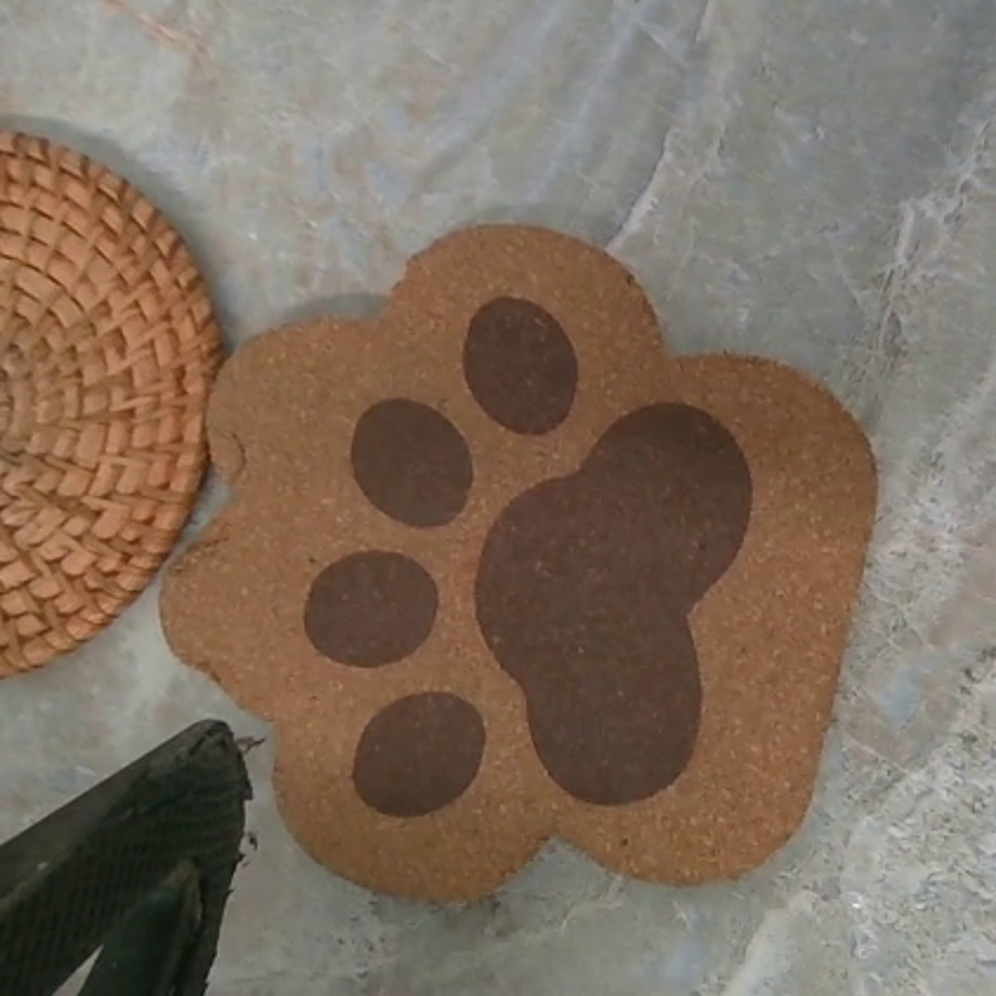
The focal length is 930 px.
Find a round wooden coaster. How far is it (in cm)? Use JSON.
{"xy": [31, 300], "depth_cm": 17.6}
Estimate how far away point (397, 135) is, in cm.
17.6
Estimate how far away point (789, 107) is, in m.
0.168
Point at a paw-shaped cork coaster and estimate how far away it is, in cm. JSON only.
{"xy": [525, 577], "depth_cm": 16.0}
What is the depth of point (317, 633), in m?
0.163
